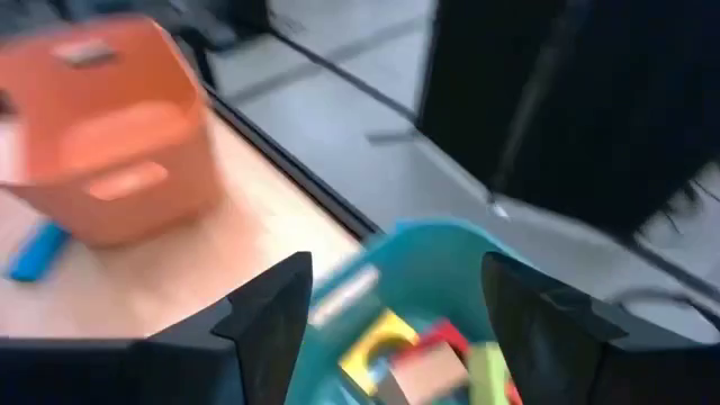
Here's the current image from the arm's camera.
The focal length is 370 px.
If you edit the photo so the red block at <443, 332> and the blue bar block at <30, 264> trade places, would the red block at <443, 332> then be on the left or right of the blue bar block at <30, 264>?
left
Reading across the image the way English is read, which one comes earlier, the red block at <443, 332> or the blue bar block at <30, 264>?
the blue bar block
